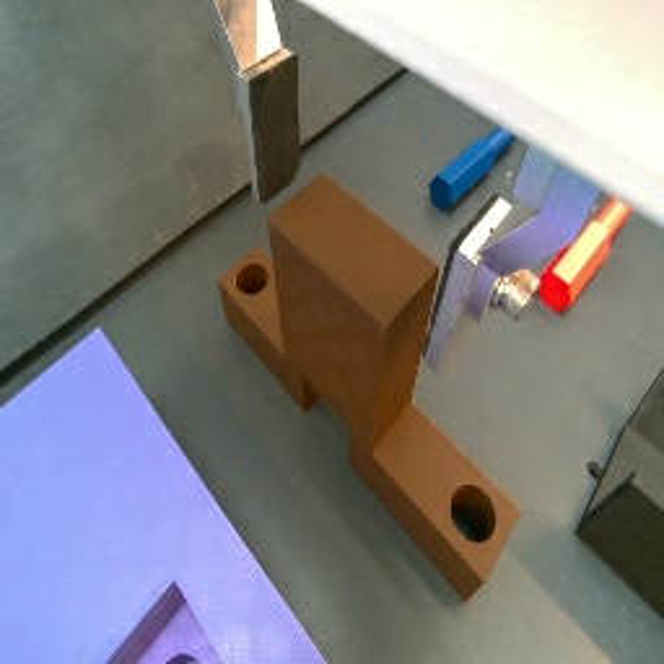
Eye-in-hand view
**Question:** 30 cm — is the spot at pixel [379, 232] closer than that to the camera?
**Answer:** Yes.

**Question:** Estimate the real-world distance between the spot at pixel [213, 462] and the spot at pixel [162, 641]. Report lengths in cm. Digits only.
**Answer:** 7.6

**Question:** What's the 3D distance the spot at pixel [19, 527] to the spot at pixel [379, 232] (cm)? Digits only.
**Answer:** 15.7

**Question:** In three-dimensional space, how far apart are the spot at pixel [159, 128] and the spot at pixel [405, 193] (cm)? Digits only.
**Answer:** 18.5

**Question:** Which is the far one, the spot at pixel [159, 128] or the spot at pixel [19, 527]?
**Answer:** spot at pixel [159, 128]

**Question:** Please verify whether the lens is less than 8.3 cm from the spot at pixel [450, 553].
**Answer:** No.

